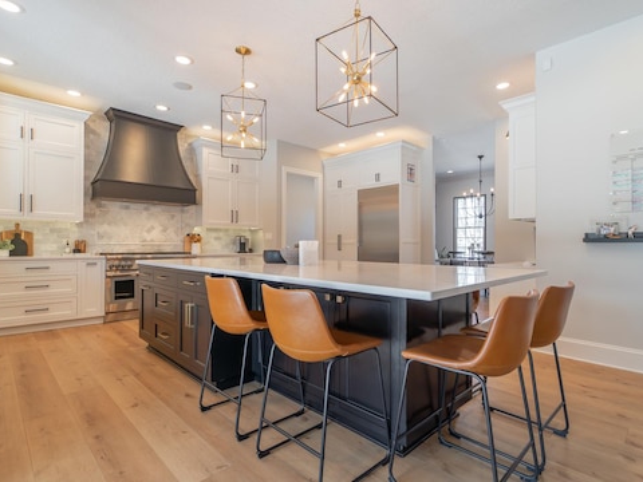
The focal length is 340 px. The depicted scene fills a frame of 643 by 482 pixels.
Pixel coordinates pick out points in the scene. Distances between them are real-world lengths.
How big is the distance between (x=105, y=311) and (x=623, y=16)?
5.91 meters

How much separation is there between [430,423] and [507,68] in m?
3.44

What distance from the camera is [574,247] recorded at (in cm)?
297

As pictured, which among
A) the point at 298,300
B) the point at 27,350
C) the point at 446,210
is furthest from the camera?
the point at 446,210

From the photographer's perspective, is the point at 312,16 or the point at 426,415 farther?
the point at 312,16

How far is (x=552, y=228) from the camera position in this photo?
121 inches

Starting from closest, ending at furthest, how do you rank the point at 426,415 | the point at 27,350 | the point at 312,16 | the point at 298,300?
1. the point at 298,300
2. the point at 426,415
3. the point at 312,16
4. the point at 27,350

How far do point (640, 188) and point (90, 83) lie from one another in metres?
5.33

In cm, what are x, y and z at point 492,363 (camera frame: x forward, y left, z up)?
(121, -61, -43)

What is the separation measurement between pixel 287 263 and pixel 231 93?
102 inches

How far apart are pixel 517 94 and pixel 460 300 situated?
3296mm

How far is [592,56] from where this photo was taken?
287cm

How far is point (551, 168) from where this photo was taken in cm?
310

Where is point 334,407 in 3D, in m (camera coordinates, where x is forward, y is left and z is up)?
(1.91, -0.07, -0.93)

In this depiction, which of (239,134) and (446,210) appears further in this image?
(446,210)

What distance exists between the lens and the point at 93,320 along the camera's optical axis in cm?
427

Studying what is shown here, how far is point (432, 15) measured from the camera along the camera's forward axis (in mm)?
2639

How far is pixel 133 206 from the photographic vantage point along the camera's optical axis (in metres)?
5.08

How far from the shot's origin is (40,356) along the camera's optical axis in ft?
10.0

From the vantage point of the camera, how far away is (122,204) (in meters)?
4.98

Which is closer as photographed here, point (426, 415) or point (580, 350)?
point (426, 415)

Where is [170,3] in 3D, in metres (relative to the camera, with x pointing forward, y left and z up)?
(2.54, 1.10, 1.74)

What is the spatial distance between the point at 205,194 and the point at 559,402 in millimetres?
4915
